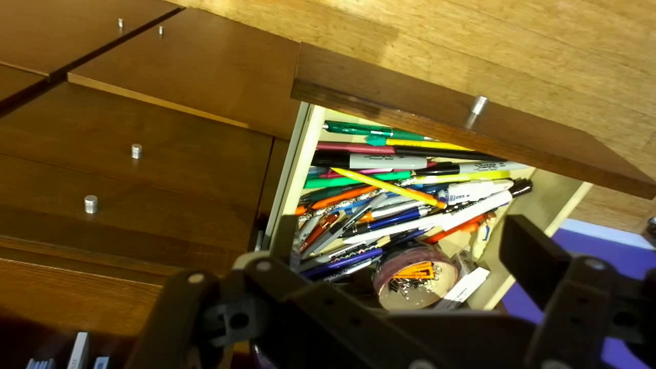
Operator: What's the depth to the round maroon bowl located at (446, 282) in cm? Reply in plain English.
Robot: About 50.0 cm from the camera.
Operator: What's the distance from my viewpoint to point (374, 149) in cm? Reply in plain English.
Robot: 41.6 cm.
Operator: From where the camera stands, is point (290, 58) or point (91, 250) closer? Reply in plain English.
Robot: That would be point (91, 250).
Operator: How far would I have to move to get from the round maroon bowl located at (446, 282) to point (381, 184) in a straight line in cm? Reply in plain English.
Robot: Roughly 17.4 cm in a straight line.
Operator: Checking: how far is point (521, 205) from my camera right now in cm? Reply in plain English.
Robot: Around 46.6 cm.
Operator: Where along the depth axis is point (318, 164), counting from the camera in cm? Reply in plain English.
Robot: It's 41.9 cm away.
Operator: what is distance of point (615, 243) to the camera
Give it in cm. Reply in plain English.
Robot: It's about 187.5 cm away.
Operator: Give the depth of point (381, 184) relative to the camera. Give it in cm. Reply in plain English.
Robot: Roughly 43.2 cm.
